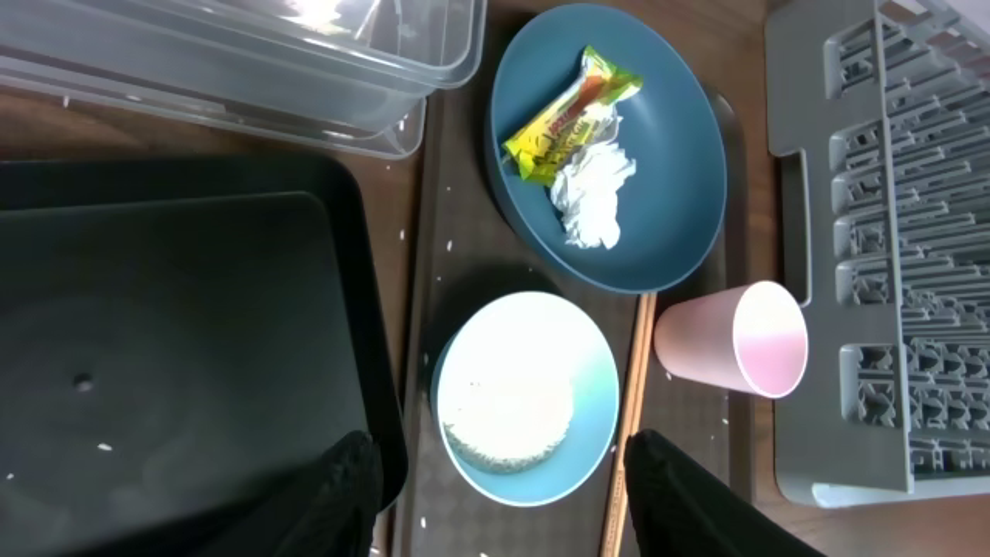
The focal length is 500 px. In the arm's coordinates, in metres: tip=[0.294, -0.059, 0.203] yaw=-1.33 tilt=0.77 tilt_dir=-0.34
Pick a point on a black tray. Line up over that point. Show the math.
Black tray: pixel (180, 271)
Where the gripper would land: (317, 393)
Offset right in the image ≈ -0.072 m
Offset up in the image ≈ 0.062 m
Image right, in the arm's axes = (cos(yaw), sin(yaw)) = (cos(-1.33), sin(-1.33)) = (0.238, -0.971)
Image up, in the arm's axes = (-sin(yaw), cos(yaw)) = (0.971, 0.238)
Move = offset right × image right + offset up × image up = -0.072 × (0.238, -0.971) + 0.062 × (0.971, 0.238) = (0.043, 0.085) m
New position = tip + move = (0.294, -0.059) + (0.043, 0.085) = (0.337, 0.026) m
Distance to move = √(0.043² + 0.085²) = 0.095 m
Lined up before moving (within 0.02 m)? 0.095 ≥ 0.02, so no
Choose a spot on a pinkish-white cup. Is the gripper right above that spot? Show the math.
Pinkish-white cup: pixel (730, 338)
Where the gripper would land: (317, 393)
Offset right in the image ≈ 0.234 m
Offset up in the image ≈ 0.035 m
Image right, in the arm's axes = (cos(yaw), sin(yaw)) = (cos(-1.33), sin(-1.33)) = (0.238, -0.971)
Image up, in the arm's axes = (-sin(yaw), cos(yaw)) = (0.971, 0.238)
Move = offset right × image right + offset up × image up = 0.234 × (0.238, -0.971) + 0.035 × (0.971, 0.238) = (0.090, -0.219) m
New position = tip + move = (0.294, -0.059) + (0.090, -0.219) = (0.384, -0.278) m
Distance to move = √(0.090² + (-0.219)²) = 0.237 m
Lined up (within 0.02 m)? 0.237 ≥ 0.02, so no
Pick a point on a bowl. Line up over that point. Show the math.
Bowl: pixel (672, 198)
Where the gripper would land: (317, 393)
Offset right in the image ≈ 0.252 m
Offset up in the image ≈ 0.147 m
Image right, in the arm's axes = (cos(yaw), sin(yaw)) = (cos(-1.33), sin(-1.33)) = (0.238, -0.971)
Image up, in the arm's axes = (-sin(yaw), cos(yaw)) = (0.971, 0.238)
Move = offset right × image right + offset up × image up = 0.252 × (0.238, -0.971) + 0.147 × (0.971, 0.238) = (0.203, -0.210) m
New position = tip + move = (0.294, -0.059) + (0.203, -0.210) = (0.497, -0.269) m
Distance to move = √(0.203² + (-0.210)²) = 0.292 m
Lined up before moving (within 0.02 m)? 0.292 ≥ 0.02, so no
